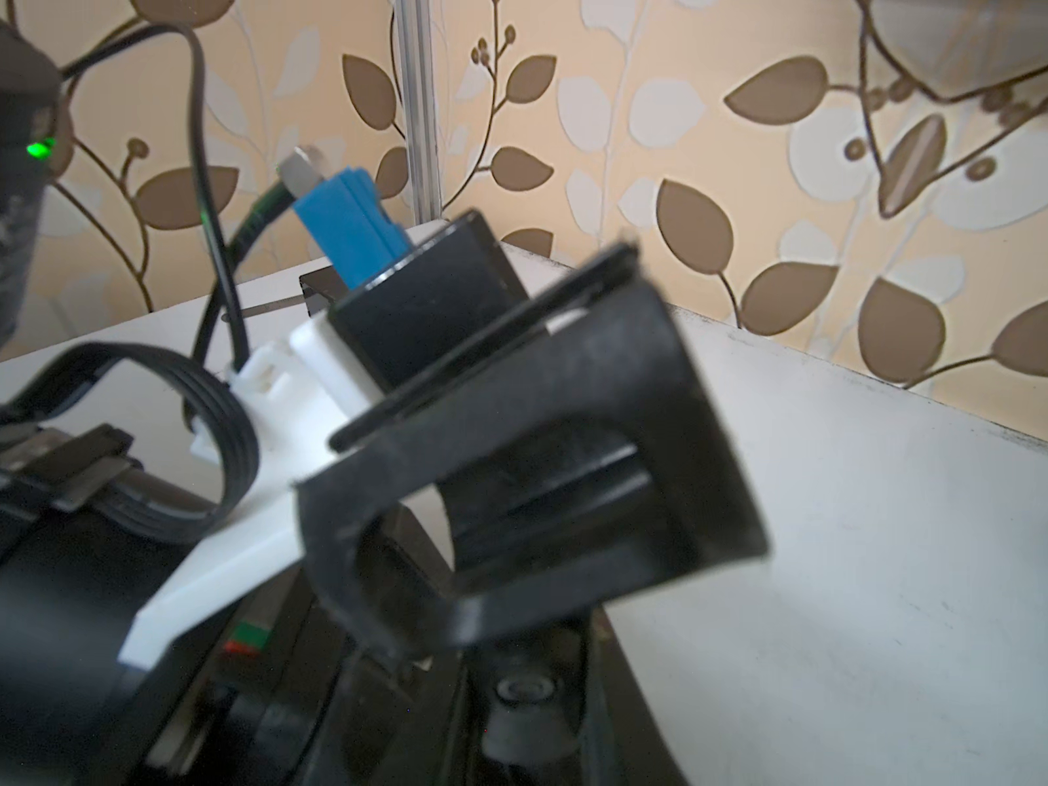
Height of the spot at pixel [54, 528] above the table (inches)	6.1
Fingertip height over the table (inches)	5.5
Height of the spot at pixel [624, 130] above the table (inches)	6.3
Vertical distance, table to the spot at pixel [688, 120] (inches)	7.0
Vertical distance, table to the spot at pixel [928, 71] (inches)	9.1
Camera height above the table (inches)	9.3
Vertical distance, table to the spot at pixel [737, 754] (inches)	0.0
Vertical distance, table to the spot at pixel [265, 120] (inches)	5.6
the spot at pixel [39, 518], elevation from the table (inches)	6.2
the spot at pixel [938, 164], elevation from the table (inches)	6.8
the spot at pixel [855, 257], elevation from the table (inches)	3.6
